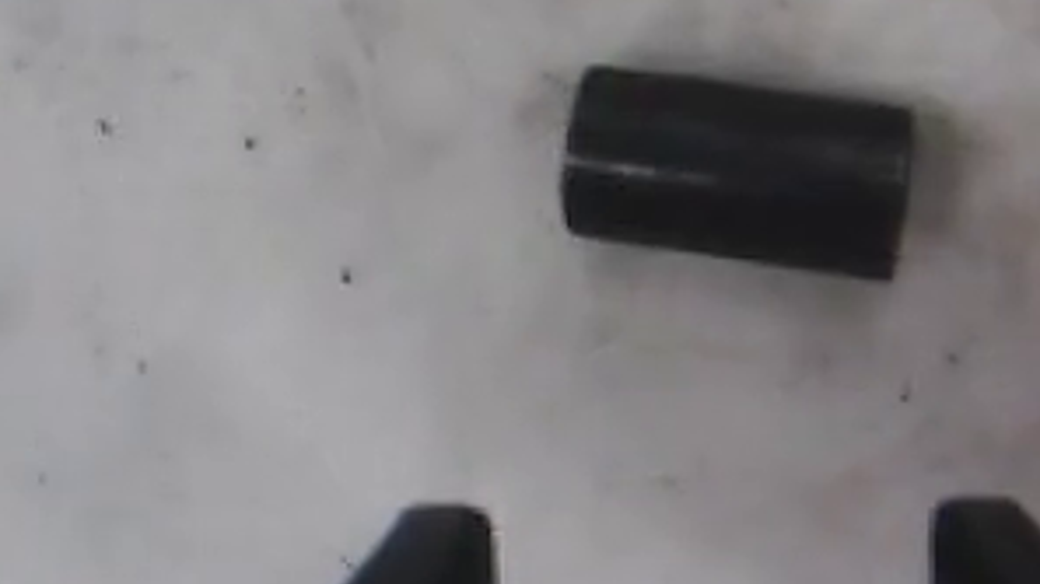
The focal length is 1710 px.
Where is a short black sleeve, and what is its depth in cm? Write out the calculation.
Position in the image: (740, 169)
Edges: (564, 146), (908, 195)
Size in the image = sqrt((908 - 564)^2 + (195 - 146)^2) = 347 px
Physical size: about 3.3 cm
Depth = focal length * physical size / size in the image = 1710 * 3.3 / 347 = 16.3 cm
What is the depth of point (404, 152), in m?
0.184
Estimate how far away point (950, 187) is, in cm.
17.5
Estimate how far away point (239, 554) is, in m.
0.197
